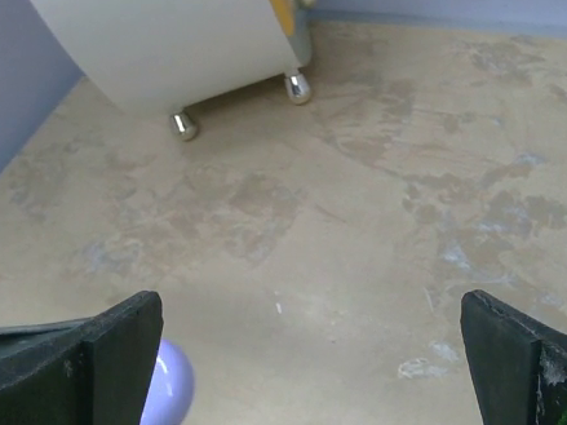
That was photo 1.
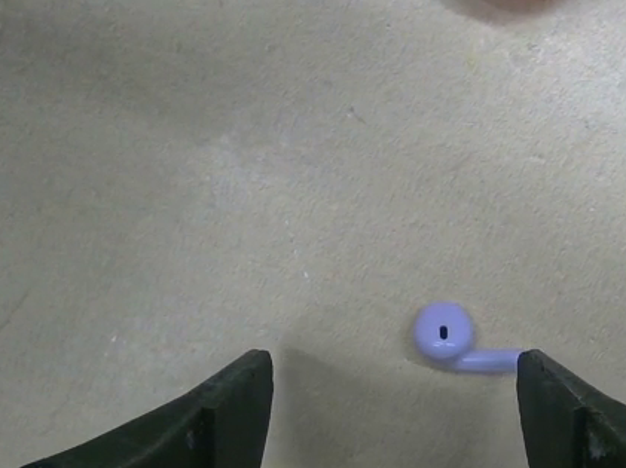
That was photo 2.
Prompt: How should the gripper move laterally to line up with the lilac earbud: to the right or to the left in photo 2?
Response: Right.

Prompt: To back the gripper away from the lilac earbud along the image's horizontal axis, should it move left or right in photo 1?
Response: Right.

